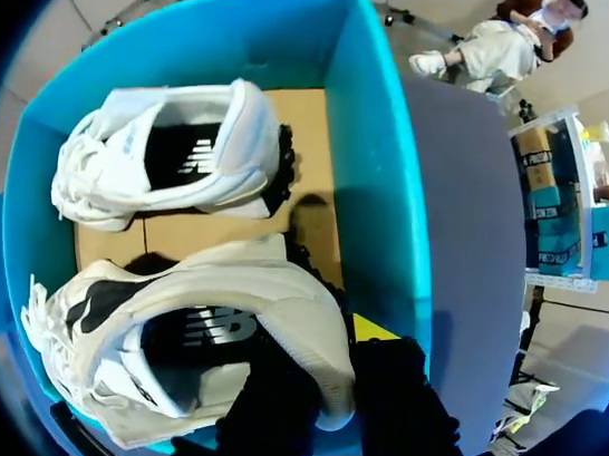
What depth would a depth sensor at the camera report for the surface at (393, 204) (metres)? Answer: 0.109
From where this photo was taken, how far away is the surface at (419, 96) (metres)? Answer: 0.248
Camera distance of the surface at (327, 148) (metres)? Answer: 0.228
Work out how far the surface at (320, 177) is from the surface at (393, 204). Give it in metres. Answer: 0.127
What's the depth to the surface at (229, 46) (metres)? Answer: 0.145
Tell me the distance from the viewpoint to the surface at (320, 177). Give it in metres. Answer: 0.227
